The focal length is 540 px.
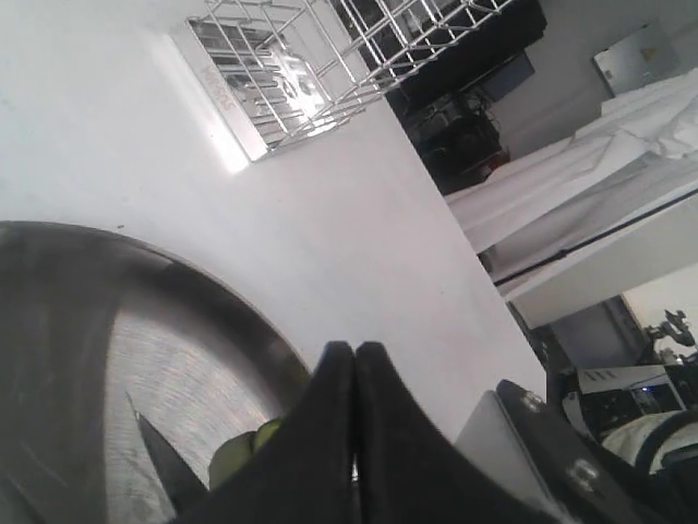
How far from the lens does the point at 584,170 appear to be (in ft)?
6.60

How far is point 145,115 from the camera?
11.23 inches

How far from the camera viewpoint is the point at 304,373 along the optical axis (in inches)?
10.61

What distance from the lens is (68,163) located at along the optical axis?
227 millimetres

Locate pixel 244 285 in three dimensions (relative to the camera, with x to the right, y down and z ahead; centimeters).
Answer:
(-5.4, 2.5, 28.3)

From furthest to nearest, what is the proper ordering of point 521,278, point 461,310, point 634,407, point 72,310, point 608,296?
point 608,296 → point 634,407 → point 521,278 → point 461,310 → point 72,310

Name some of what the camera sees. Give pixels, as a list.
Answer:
- vegetable (242, 453)

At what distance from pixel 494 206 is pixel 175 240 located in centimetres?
198.4

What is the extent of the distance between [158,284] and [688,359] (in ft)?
12.14

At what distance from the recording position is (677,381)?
305.1cm

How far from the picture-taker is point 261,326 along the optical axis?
0.859ft

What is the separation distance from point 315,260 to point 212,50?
155mm

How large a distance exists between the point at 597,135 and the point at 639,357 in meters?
2.12

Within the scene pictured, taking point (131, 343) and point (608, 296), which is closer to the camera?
point (131, 343)

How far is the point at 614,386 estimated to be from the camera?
3.21m

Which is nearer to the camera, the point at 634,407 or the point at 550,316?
the point at 634,407

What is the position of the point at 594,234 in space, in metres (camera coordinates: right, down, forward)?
(1.045, -0.017, 2.286)

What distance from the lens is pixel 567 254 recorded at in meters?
2.28
